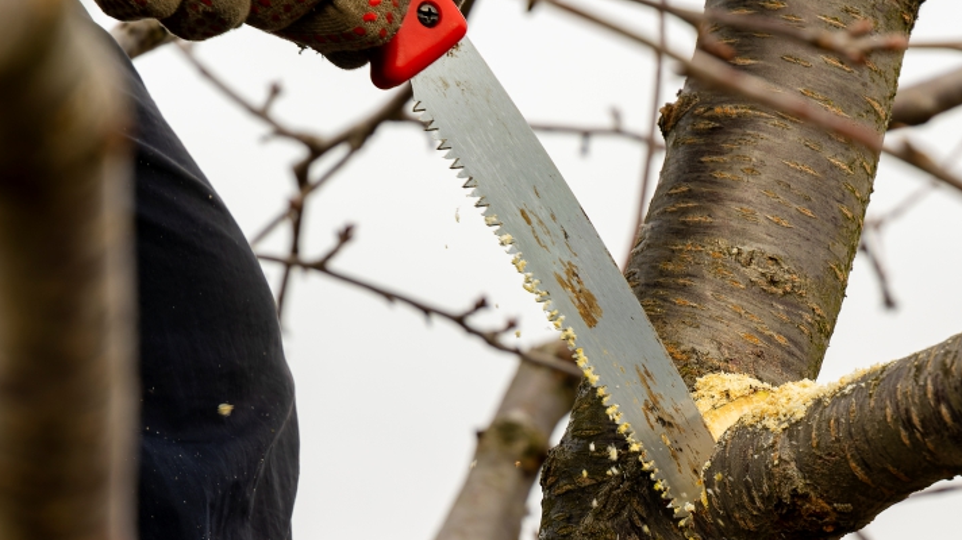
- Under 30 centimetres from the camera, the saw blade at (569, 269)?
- No
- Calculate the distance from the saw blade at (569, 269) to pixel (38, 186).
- Around 39.6 centimetres
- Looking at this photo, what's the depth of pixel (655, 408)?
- Around 64.1 centimetres
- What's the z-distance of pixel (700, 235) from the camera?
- Around 72.0 centimetres
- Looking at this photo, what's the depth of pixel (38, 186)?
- Around 28.6 centimetres
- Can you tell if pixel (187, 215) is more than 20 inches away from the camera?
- Yes
